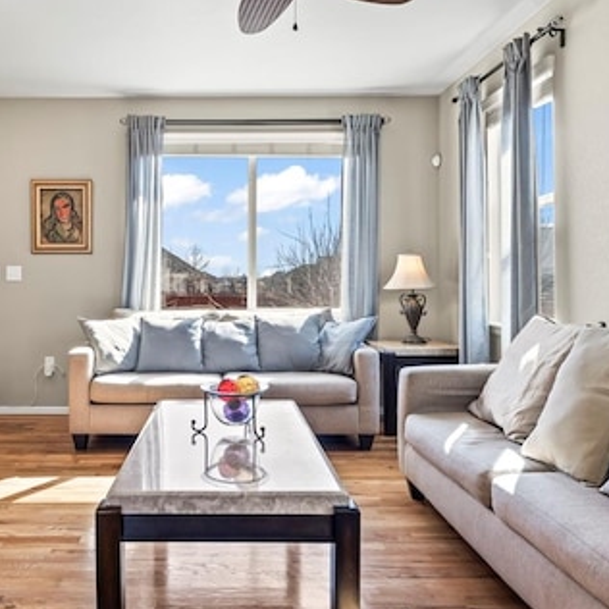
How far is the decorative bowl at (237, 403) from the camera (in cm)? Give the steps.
Edge pixels: (203, 391), (263, 391)
Real size ≈ 20.6 cm
Size in pixels = 263 - 203 = 60 px
Focal length ≈ 630 px
Depth = focal length × real size / size in pixels = 630 × 20.6 / 60 = 216.3 cm
